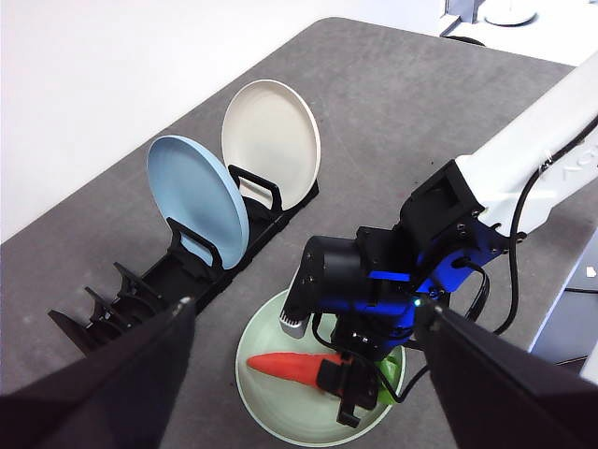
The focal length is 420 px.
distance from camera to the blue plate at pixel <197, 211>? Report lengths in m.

about 0.623 m

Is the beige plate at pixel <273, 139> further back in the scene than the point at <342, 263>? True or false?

true

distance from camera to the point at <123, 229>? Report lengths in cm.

about 73.7 cm

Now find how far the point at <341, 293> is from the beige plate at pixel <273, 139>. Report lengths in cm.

about 39.0 cm

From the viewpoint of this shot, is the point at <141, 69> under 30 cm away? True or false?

false

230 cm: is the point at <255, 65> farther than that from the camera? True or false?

false

